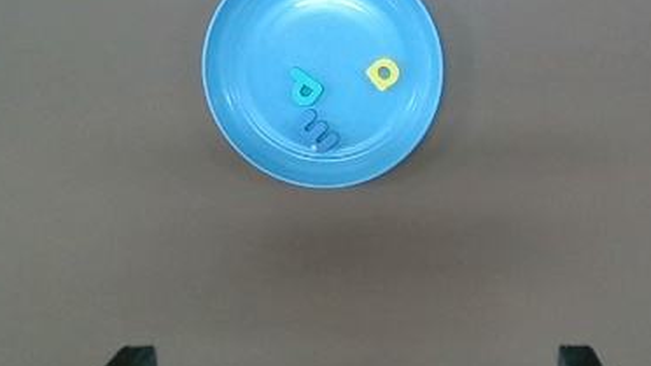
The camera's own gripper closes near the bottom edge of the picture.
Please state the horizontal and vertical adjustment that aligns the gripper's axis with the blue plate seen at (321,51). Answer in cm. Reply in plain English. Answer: Aligning the claw with the blue plate seen at (321,51) in the tool frame takes 5.9 cm left and 7.0 cm up.
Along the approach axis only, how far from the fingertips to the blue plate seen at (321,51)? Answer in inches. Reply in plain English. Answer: The approach depth from the fingertips to the blue plate seen at (321,51) is about 16.3 in.
